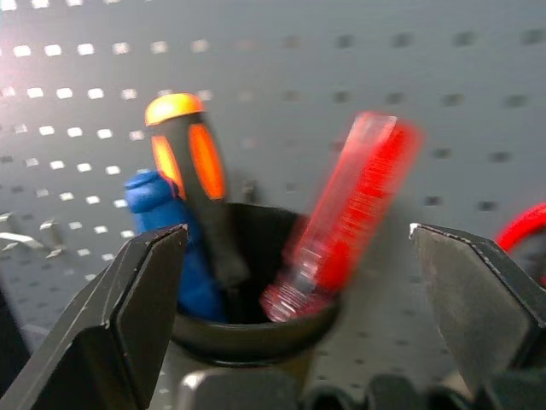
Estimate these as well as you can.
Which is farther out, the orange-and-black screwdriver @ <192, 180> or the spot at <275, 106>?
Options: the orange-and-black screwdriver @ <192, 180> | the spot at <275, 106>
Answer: the spot at <275, 106>
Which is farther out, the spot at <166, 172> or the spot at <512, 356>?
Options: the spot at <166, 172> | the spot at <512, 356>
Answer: the spot at <166, 172>
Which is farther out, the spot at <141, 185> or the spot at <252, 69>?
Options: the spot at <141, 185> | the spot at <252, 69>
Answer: the spot at <252, 69>
